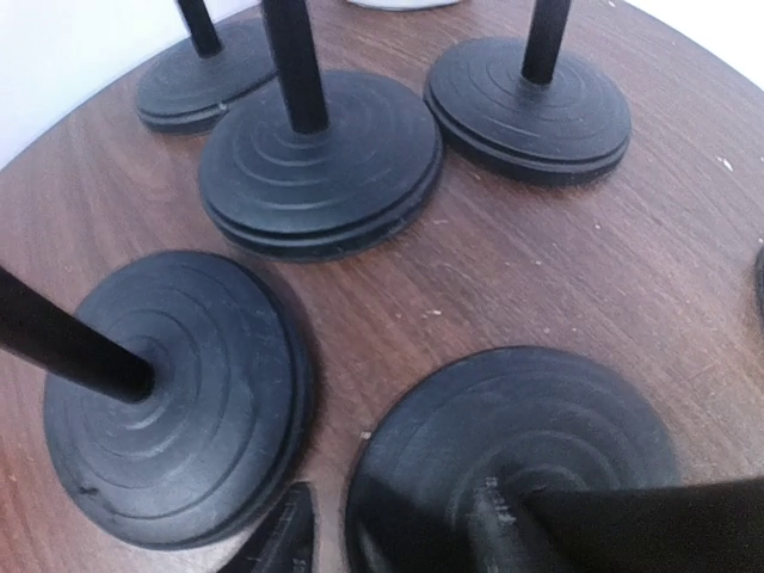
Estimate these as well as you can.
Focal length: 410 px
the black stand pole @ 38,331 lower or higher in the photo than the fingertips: higher
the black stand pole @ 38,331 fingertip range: 3.7 in
